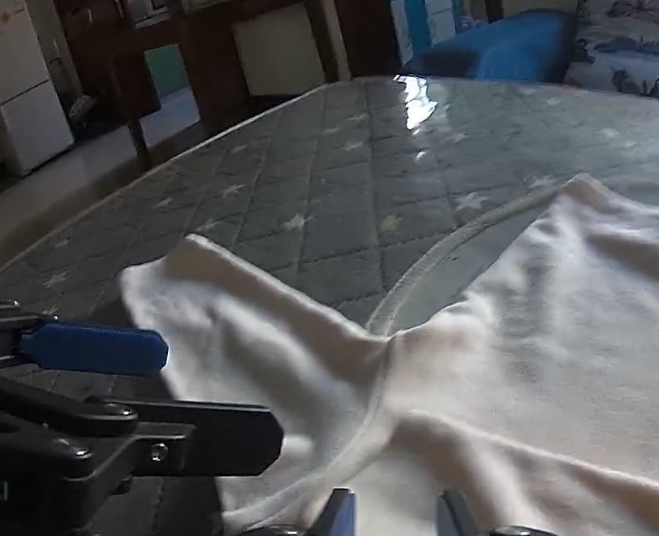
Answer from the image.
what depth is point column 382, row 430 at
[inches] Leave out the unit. 9.3
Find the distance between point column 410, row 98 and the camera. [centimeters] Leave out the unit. 68.5
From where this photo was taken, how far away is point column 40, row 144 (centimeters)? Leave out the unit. 424.0
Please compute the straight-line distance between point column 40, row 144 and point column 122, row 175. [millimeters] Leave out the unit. 1505
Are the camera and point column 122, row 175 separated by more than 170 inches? no
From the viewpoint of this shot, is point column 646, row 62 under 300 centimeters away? yes
